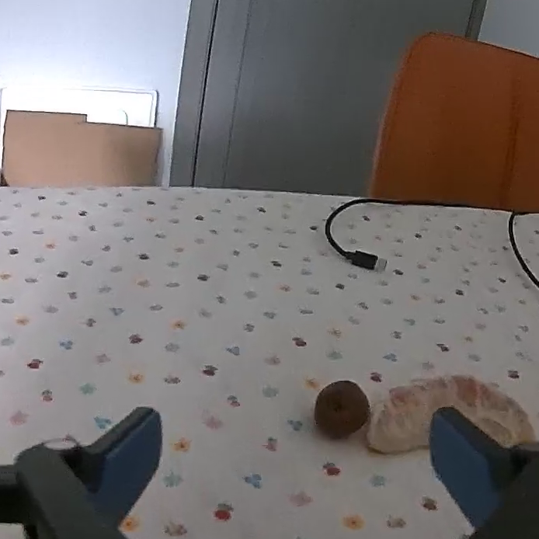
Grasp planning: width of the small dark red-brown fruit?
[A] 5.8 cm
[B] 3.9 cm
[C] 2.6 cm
C
